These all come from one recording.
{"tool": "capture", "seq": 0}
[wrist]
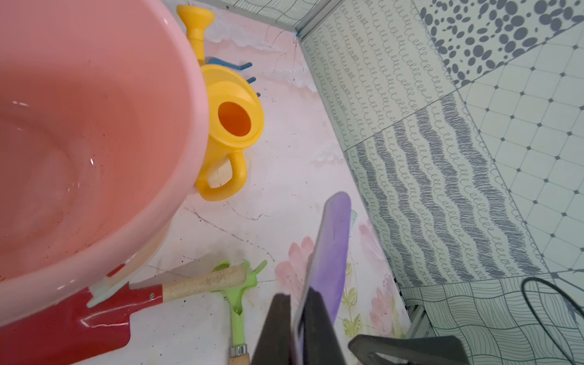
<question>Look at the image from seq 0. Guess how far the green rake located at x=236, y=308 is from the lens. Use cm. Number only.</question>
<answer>34.9</answer>
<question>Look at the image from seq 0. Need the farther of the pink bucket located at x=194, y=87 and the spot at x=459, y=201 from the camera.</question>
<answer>spot at x=459, y=201</answer>
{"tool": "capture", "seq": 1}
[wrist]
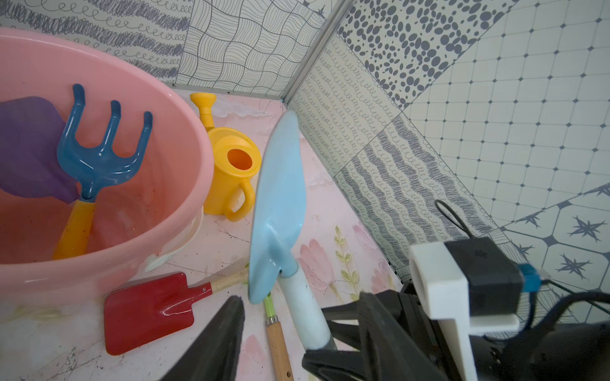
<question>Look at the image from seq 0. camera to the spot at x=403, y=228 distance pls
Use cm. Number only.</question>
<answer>66.5</answer>
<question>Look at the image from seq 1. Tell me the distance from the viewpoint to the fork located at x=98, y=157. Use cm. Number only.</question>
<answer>23.7</answer>
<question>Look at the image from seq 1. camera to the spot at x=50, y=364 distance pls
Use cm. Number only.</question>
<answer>21.2</answer>
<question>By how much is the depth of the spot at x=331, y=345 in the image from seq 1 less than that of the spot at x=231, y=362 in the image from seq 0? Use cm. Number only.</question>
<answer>15.8</answer>
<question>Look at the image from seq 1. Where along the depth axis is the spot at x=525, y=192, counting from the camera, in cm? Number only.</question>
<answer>46.5</answer>
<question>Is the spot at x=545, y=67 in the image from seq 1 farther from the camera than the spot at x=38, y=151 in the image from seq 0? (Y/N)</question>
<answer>Y.</answer>
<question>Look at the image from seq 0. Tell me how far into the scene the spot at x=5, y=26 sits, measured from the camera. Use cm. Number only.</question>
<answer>19.0</answer>
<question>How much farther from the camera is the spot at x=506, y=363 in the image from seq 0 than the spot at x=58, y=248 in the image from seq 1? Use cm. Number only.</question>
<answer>35.7</answer>
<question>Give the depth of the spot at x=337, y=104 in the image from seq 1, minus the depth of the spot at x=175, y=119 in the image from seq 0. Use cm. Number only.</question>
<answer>52.8</answer>
